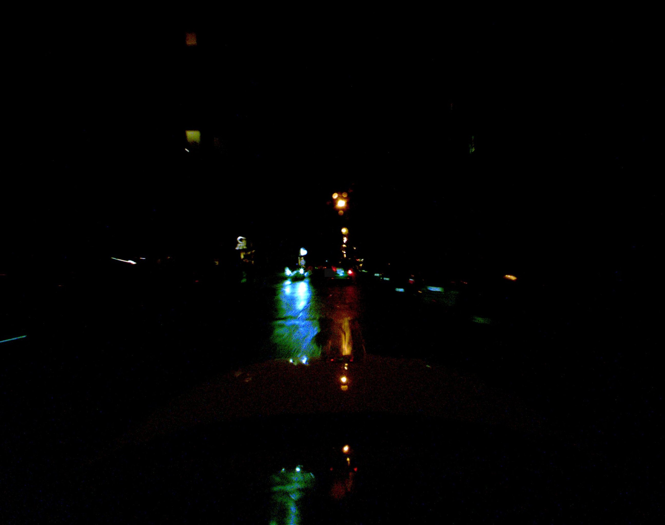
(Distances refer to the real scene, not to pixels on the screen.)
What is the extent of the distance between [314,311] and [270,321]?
160cm

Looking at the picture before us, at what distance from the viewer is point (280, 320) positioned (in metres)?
7.23

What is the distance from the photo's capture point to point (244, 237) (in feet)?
60.5

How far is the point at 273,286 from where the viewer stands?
17.4m

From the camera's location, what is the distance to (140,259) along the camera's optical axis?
16.1 meters

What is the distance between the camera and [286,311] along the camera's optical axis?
8187 mm

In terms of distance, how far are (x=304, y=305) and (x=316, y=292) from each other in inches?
169

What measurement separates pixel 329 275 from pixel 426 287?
41.1 feet

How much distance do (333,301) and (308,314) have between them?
8.61 feet

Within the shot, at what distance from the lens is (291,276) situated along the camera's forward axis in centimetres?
2556

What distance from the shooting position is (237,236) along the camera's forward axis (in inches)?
734

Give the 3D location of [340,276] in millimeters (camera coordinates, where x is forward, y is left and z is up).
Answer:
(19029, -279, -1208)

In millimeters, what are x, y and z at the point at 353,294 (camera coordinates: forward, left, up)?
(12645, -829, -1681)

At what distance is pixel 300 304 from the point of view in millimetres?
9456

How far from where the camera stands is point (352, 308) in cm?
876

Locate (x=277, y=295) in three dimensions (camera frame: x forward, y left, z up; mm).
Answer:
(11963, 2841, -1657)

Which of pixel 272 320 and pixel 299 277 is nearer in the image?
pixel 272 320

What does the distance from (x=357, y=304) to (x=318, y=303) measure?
150cm

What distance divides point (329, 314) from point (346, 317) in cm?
58
